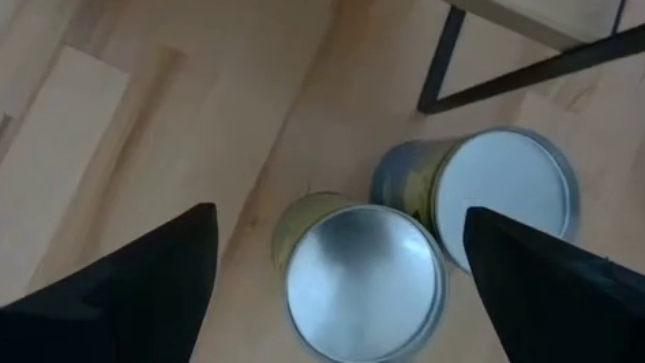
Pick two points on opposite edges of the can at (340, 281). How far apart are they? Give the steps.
Actual size ≈ 6.9 cm
Edge pixels: (282, 281), (446, 281)
Size in pixels = 446 − 282 = 164 px
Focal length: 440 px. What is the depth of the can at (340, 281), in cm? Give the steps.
Depth = focal length × actual size ÷ size in pixels = 440 × 6.9 ÷ 164 = 18.5 cm
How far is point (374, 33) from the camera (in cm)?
28.3
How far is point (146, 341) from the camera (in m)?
0.068
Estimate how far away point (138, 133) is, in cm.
26.1
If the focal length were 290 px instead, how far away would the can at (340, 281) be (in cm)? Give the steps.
Depth = focal length × actual size ÷ size in pixels = 290 × 6.9 ÷ 164 = 12.2 cm
